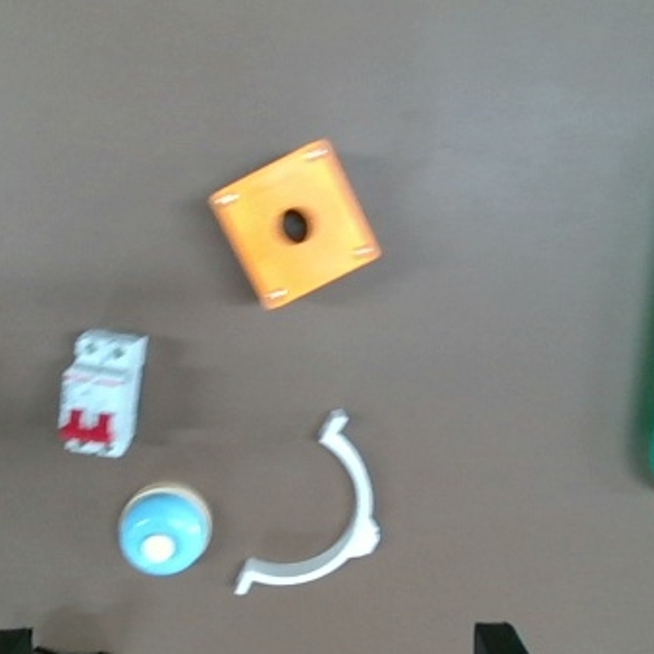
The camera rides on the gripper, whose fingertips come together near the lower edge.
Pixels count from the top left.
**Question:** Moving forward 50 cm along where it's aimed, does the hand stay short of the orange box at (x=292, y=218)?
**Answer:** nope

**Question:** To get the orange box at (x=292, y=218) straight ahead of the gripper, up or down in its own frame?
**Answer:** up

